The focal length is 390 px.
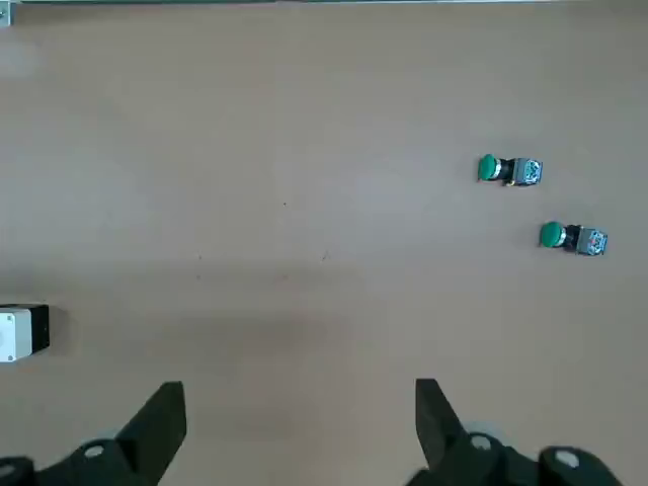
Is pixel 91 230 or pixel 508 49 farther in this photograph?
pixel 91 230

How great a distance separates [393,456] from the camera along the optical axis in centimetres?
60.1

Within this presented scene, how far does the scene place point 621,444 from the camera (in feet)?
1.904

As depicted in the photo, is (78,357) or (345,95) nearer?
(345,95)

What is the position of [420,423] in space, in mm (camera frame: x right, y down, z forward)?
(32, 60, 131)

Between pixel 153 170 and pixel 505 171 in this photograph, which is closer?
pixel 505 171

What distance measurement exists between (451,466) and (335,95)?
0.558m

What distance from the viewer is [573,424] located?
583 millimetres

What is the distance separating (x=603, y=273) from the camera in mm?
568

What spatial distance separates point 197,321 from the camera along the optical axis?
1.992ft

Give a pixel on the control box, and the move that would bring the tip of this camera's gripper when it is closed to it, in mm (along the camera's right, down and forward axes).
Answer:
[21,332], offset (-436, 74, 414)

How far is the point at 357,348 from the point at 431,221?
0.221m

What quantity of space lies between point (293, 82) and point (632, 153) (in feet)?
1.639

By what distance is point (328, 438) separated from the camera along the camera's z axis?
0.606 metres

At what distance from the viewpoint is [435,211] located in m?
0.577

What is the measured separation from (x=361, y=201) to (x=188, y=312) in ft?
1.036

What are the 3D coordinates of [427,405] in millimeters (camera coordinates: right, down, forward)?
(31, 49, 118)

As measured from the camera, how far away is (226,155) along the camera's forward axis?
59.0cm
